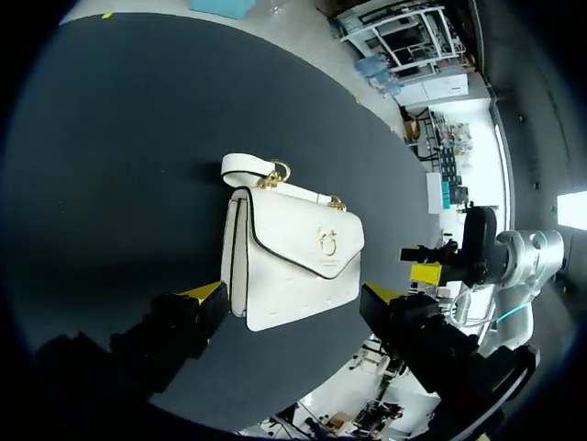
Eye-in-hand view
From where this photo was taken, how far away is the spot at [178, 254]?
167 millimetres
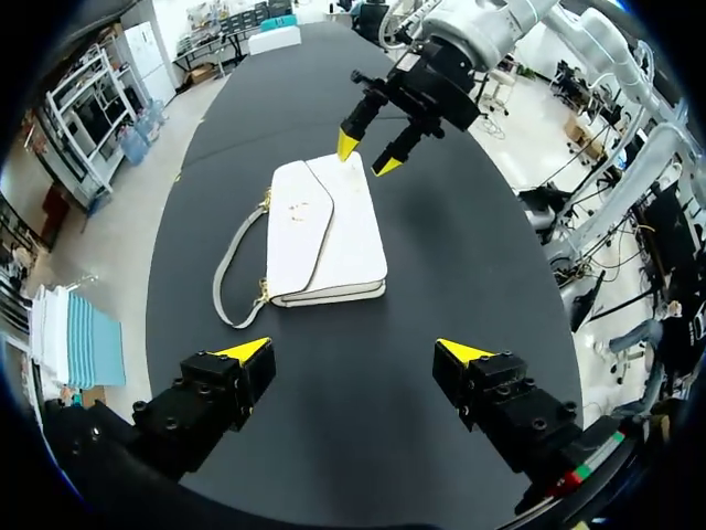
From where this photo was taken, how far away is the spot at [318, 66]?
644 millimetres
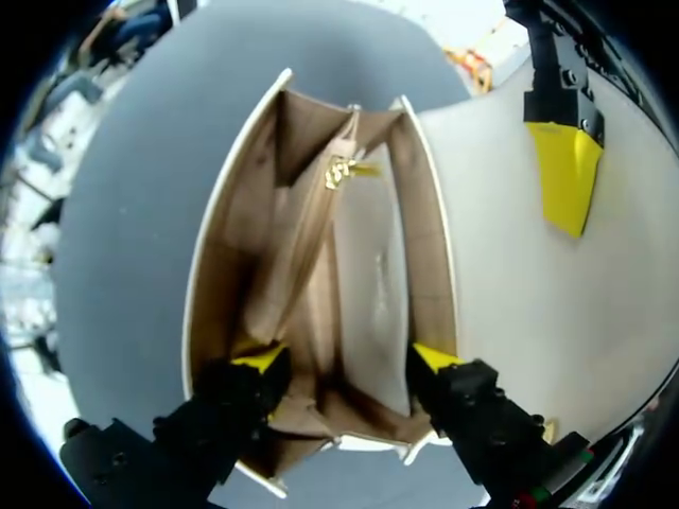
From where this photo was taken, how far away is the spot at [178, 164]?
153 millimetres
